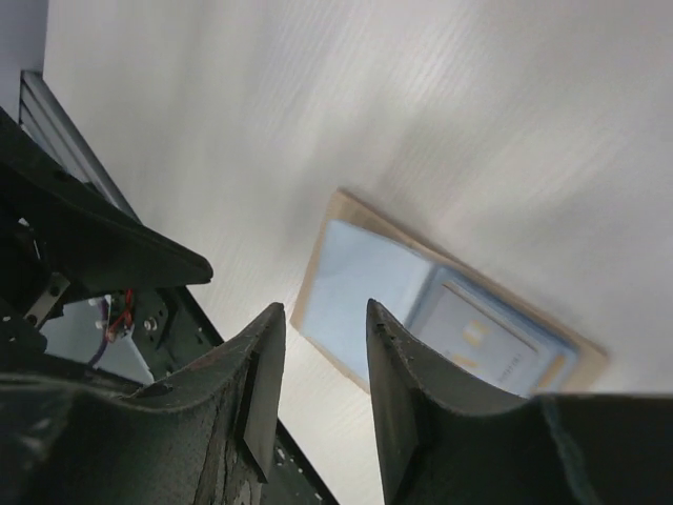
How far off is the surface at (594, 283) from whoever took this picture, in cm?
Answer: 17 cm
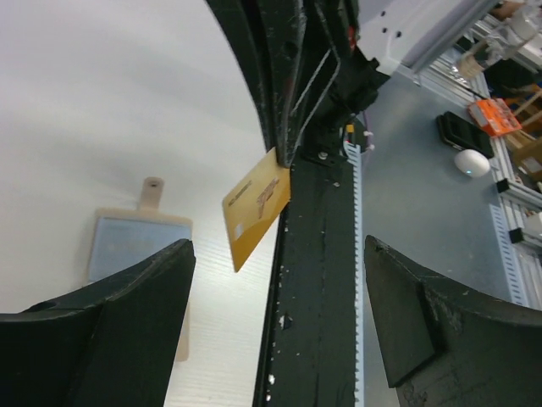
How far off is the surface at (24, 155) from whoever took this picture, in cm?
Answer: 35 cm
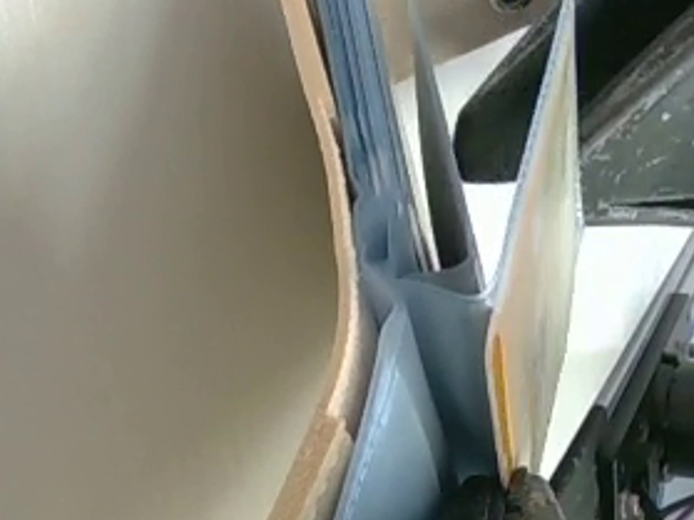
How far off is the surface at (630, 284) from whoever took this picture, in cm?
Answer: 46 cm
